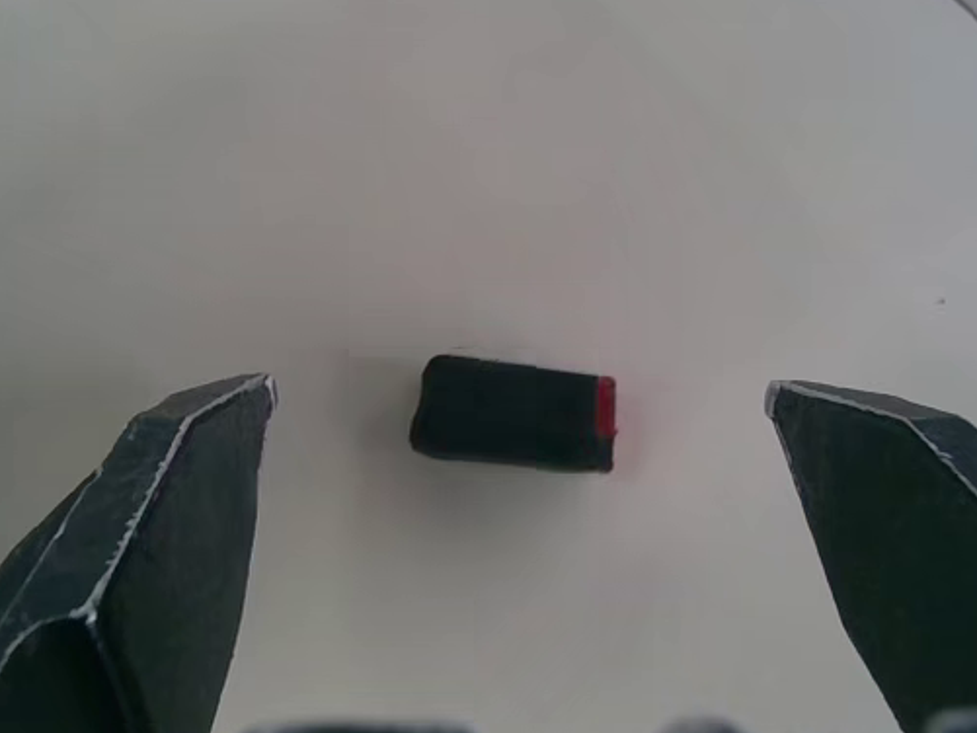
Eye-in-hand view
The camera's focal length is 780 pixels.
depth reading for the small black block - 12.5 centimeters.
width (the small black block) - 1.7 centimeters.
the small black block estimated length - 3.2 centimeters.
